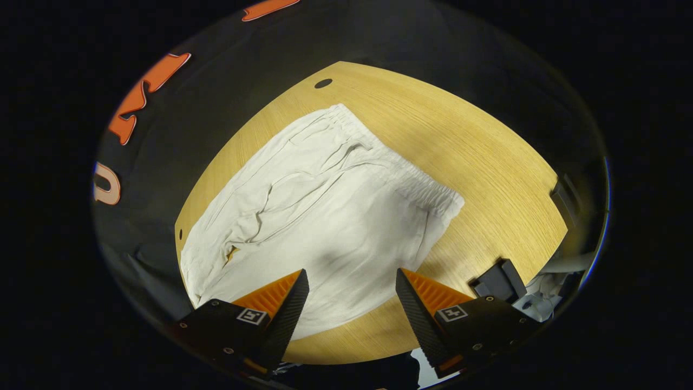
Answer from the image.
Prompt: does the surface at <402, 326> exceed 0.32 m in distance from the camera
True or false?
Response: False

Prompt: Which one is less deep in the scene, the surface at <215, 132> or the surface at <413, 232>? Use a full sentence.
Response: Of the surface at <413, 232> and the surface at <215, 132>, the one nearer the lens is the surface at <413, 232>.

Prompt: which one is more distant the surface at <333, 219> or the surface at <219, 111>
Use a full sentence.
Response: Given the surface at <333, 219> and the surface at <219, 111>, the farther one from the lens is the surface at <219, 111>.

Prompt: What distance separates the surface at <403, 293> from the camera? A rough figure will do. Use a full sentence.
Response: Along the camera's viewing axis, the surface at <403, 293> is 0.11 m out.

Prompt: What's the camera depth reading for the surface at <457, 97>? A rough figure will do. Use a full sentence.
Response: The range from the camera to the surface at <457, 97> is 0.23 m.

